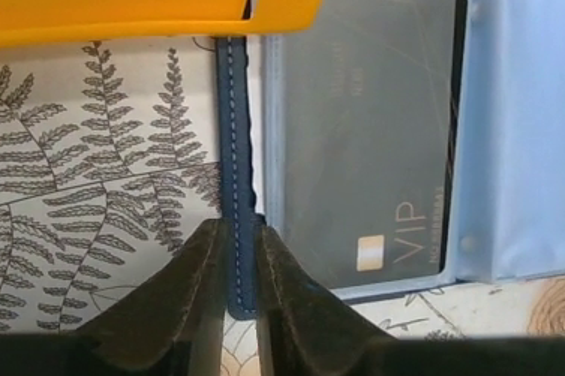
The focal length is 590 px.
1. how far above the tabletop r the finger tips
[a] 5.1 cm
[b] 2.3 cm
[b] 2.3 cm
